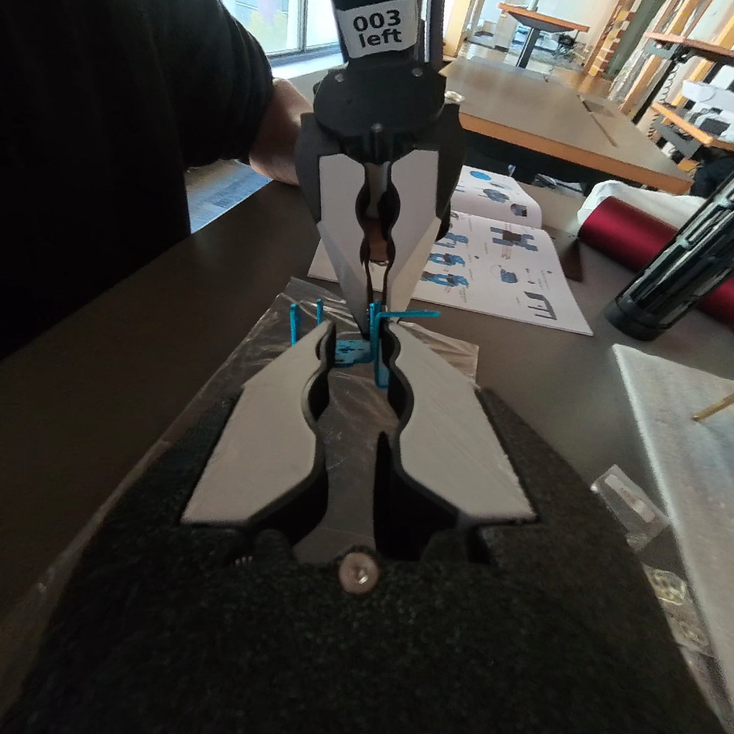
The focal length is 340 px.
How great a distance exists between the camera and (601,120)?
46.46 inches

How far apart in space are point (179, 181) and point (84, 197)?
3.79 inches

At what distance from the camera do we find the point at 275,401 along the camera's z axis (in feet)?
0.30

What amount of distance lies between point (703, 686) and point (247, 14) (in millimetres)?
3630

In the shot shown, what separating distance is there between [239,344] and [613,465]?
279mm

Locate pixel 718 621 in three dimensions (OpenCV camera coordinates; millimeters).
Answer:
(185, 133, 186)

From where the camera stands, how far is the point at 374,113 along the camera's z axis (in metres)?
0.18

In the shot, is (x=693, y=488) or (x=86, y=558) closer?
(x=86, y=558)

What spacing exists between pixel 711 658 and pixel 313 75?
3668 mm

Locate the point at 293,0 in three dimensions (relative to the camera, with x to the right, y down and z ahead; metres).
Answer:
(-0.624, -3.083, 2.725)

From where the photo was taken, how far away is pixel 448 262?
37.7 cm

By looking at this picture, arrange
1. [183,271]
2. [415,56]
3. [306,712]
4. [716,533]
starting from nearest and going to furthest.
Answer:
[306,712]
[415,56]
[716,533]
[183,271]

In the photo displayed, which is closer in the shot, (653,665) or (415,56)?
(653,665)

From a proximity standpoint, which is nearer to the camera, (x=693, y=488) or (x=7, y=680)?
(x=7, y=680)

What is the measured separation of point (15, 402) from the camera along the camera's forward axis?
0.19m

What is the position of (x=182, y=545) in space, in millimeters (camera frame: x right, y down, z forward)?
(-32, 31, 59)

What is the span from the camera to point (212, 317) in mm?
260

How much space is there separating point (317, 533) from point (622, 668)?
0.15m

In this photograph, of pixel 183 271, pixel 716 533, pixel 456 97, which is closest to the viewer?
pixel 716 533

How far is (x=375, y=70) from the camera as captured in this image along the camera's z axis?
0.18 meters

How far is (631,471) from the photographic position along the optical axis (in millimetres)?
242

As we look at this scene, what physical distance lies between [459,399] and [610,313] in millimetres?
360

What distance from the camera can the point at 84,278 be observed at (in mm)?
242
